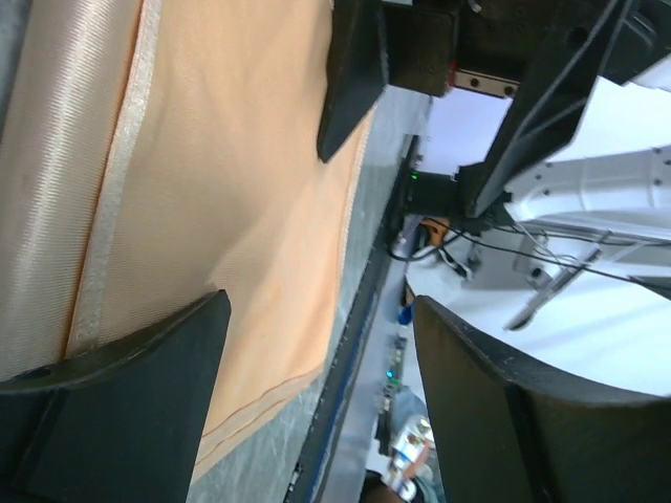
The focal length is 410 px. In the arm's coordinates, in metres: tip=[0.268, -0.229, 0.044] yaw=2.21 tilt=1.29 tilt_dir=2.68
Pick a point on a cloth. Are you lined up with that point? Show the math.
Cloth: at (211, 186)
Going straight down, the gripper lands at: (230, 286)
Gap right in the picture ≈ -0.008 m
Gap up in the picture ≈ 0.042 m
Picture right, in the arm's axes = (cos(yaw), sin(yaw)) = (cos(2.21), sin(2.21)) = (-0.597, 0.803)
Picture up, in the arm's axes = (-sin(yaw), cos(yaw)) = (-0.803, -0.597)
Move = gap right × picture right + gap up × picture up = -0.008 × (-0.597, 0.803) + 0.042 × (-0.803, -0.597) = (-0.029, -0.031) m
New position = tip + move = (0.268, -0.229) + (-0.029, -0.031) = (0.239, -0.260) m
Length of the move = √((-0.029)² + (-0.031)²) = 0.042 m
Lined up (within 0.02 m)? 0.042 ≥ 0.02, so no
